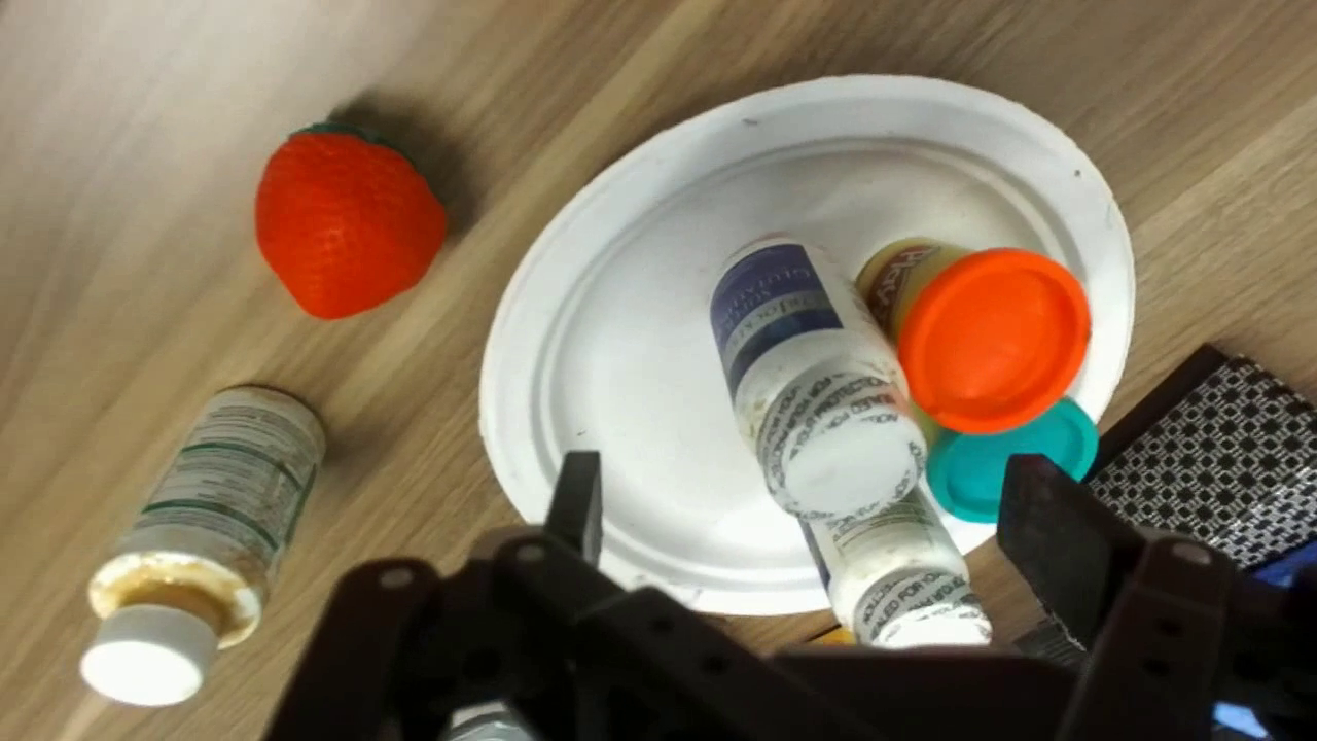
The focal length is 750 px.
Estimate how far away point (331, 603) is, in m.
0.103
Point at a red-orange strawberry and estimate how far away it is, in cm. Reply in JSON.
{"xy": [350, 212], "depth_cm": 18.1}
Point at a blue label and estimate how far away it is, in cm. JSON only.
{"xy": [770, 305], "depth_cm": 20.7}
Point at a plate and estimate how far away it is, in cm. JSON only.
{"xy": [861, 161], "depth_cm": 21.9}
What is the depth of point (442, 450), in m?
0.277
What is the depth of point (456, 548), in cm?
30.7
